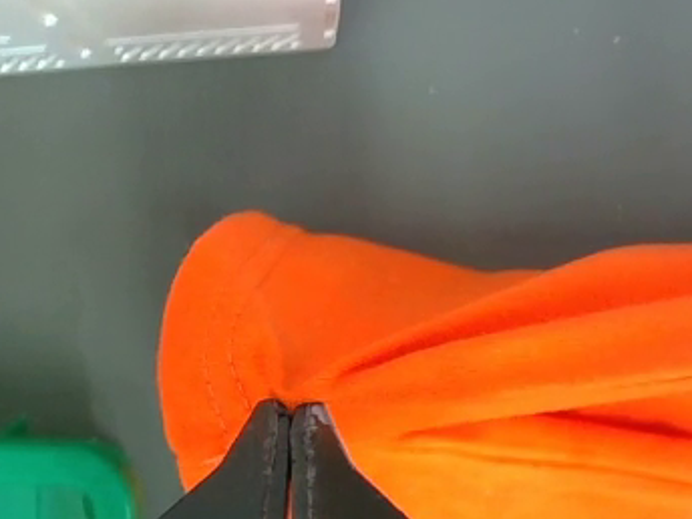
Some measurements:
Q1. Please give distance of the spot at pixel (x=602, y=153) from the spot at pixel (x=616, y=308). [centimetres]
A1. 6.9cm

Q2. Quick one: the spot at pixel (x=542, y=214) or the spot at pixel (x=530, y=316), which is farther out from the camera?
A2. the spot at pixel (x=542, y=214)

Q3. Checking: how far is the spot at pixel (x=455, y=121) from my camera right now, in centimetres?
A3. 28.0cm

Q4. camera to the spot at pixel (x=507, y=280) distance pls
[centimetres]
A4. 25.8cm

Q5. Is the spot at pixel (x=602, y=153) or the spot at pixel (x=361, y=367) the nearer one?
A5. the spot at pixel (x=361, y=367)

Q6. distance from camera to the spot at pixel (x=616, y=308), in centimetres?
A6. 23.7cm

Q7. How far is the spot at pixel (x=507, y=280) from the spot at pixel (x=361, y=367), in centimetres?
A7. 7.3cm

